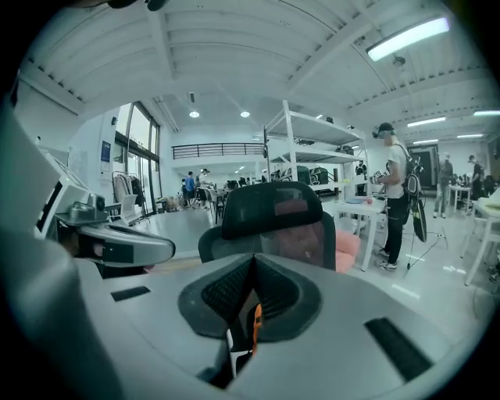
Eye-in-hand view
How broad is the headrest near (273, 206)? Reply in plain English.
The headrest near (273, 206): about 0.166 m.
